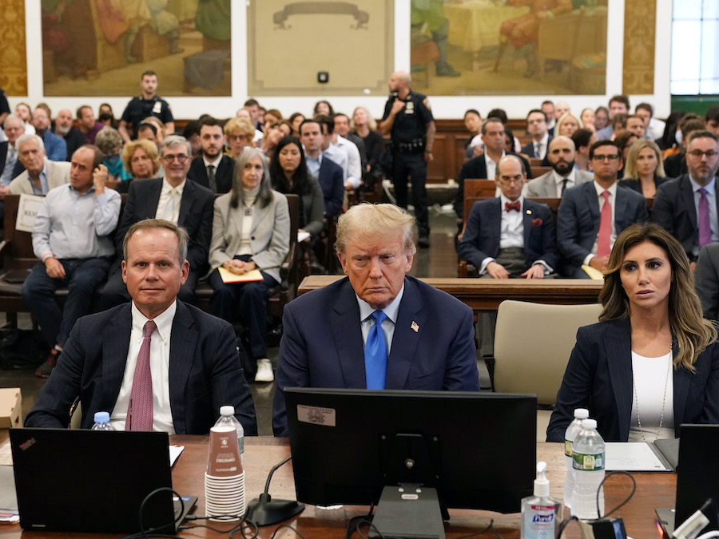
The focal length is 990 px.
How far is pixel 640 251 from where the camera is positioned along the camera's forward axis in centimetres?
303

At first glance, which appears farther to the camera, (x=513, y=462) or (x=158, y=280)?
(x=158, y=280)

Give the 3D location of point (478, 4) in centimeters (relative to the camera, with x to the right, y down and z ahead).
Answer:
(171, -382, 1425)

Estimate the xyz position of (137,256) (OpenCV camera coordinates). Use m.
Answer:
(-0.69, -0.04, 3.07)

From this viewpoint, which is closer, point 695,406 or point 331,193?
point 695,406

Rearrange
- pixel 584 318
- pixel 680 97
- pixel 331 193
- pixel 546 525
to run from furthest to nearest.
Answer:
pixel 680 97 > pixel 331 193 > pixel 584 318 > pixel 546 525

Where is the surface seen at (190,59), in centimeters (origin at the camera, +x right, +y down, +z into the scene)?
(-248, -309, 1451)

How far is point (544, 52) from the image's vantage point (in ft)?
46.9

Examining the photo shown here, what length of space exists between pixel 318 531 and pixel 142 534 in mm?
372

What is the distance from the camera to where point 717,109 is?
9.32 meters

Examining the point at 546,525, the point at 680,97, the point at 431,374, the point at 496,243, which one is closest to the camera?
the point at 546,525

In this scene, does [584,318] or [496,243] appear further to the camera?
[496,243]

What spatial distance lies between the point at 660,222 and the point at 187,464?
14.4ft

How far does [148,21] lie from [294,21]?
214 centimetres

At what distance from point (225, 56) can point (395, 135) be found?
4.49 m

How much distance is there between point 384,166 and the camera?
1211 cm

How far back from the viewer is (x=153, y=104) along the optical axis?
45.2 ft

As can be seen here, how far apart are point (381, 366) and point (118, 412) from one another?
2.69 ft

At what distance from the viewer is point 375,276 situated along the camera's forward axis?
2831 millimetres

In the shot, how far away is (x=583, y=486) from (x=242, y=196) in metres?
4.34

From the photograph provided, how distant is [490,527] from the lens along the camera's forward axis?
215cm

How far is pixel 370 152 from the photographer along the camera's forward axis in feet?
41.5

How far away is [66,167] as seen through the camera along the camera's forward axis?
7.69 m
